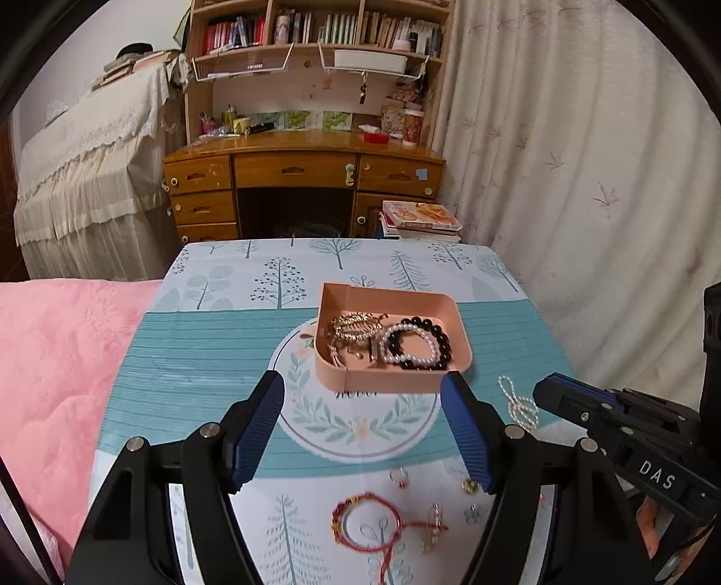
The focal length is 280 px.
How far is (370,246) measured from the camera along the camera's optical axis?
0.523 metres

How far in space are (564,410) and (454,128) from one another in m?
1.138

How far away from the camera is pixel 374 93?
1153mm

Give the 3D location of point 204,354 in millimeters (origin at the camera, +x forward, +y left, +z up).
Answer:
(312, 197, -63)

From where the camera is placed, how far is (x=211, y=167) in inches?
35.56

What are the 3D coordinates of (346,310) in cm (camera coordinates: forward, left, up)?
(38.6, 1.7, -0.7)

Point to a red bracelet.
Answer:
(367, 522)

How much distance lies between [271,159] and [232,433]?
3.567ft

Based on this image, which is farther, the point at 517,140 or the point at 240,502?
the point at 517,140

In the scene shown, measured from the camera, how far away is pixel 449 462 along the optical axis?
243 mm

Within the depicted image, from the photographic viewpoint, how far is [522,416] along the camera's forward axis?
0.926ft

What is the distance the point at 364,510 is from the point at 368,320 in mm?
237

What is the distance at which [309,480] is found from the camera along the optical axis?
0.731 ft

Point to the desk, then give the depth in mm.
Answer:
(203, 342), 324 mm

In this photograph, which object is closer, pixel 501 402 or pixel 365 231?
pixel 501 402

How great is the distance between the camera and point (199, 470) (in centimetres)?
5.7

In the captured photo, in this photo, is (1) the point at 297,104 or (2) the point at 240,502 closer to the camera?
(2) the point at 240,502

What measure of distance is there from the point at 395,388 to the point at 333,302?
0.146 metres

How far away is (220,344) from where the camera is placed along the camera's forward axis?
1.068 ft
